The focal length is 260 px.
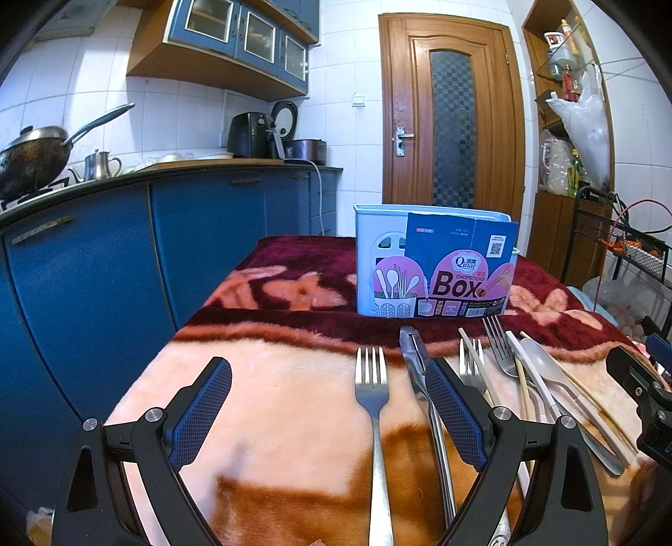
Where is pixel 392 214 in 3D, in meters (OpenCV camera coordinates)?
(0.055, -0.064, 0.219)

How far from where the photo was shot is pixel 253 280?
1.113 feet

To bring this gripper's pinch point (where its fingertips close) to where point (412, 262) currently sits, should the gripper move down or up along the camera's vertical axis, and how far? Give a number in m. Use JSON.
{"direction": "up", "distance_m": 0.058}

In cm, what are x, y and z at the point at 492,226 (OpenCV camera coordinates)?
(15.0, -5.6, 20.3)

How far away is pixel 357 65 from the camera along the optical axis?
116.6 cm

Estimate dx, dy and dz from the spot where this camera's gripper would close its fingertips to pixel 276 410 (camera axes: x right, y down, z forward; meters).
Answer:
(-0.035, 0.045, 0.023)

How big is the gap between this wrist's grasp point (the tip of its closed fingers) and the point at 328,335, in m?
0.102

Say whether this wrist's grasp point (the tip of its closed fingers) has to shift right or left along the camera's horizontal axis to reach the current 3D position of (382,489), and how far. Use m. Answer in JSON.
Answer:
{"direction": "right", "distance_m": 0.027}

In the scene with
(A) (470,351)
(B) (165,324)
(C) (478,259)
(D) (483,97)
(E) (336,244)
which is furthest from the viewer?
(D) (483,97)

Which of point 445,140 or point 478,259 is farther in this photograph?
point 445,140

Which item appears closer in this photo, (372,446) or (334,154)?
(372,446)

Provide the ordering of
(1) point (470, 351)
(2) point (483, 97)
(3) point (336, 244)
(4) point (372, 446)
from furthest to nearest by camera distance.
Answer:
(2) point (483, 97), (3) point (336, 244), (1) point (470, 351), (4) point (372, 446)

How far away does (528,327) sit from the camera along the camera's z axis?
0.738 ft

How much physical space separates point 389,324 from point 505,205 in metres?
1.446

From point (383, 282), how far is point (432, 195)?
1.335m

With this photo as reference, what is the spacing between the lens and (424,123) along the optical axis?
1.187 m

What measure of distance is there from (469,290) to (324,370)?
6.46 inches

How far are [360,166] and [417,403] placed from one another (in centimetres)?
153.6

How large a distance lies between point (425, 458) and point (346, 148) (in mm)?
1625

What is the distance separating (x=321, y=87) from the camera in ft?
4.271

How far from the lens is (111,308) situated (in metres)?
0.421

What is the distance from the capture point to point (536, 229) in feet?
3.328

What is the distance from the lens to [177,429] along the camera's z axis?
0.197 ft

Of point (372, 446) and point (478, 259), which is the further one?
point (478, 259)

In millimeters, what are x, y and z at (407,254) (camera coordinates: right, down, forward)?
(70, -30, 228)

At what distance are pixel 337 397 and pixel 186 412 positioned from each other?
0.114 metres

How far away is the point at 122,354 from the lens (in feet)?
1.493
